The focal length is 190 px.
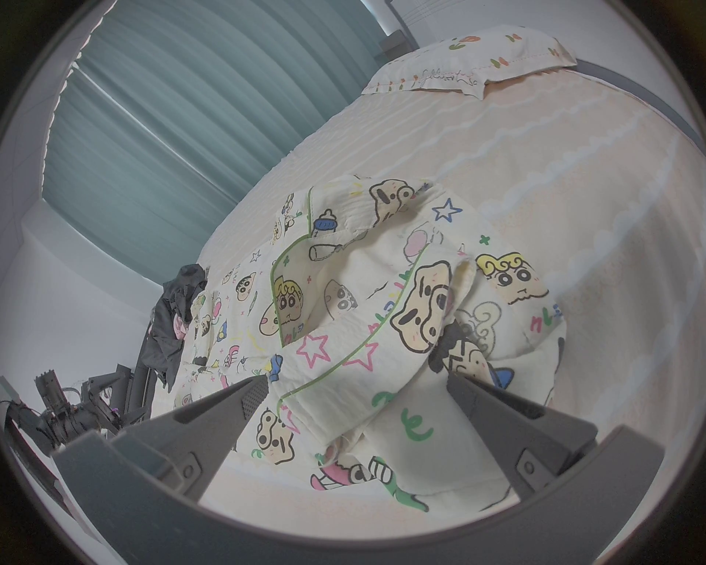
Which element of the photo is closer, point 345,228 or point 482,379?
point 482,379

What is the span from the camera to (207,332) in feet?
0.989

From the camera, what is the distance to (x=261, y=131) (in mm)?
1022

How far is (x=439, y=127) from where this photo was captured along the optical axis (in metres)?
0.218

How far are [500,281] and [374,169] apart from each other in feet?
0.775

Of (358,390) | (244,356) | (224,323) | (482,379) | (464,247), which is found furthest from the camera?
(224,323)

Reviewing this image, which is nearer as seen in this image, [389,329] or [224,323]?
[389,329]

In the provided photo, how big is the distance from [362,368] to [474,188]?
0.176m

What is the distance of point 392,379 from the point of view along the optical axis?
0.099 metres

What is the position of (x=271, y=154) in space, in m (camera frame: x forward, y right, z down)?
(1.163, -0.588, -0.935)

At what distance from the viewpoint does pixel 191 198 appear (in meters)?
1.210

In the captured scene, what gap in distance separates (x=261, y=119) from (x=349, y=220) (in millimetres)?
1463

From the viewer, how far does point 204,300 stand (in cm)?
32.2

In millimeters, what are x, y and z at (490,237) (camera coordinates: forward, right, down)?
(117, 100, -33)

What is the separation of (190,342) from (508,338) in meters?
0.668

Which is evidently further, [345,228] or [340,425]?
[345,228]

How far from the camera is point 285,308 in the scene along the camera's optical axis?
0.495 ft

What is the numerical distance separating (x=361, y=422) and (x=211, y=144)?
171.7 centimetres

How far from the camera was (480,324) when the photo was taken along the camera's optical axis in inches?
3.92

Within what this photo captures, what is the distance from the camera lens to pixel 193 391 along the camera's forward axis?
0.237 meters

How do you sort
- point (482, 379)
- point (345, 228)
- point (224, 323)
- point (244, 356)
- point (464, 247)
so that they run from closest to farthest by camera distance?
point (482, 379)
point (464, 247)
point (345, 228)
point (244, 356)
point (224, 323)

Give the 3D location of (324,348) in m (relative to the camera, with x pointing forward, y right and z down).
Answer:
(0.124, -0.019, 0.044)

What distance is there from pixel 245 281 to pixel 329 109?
1377 mm
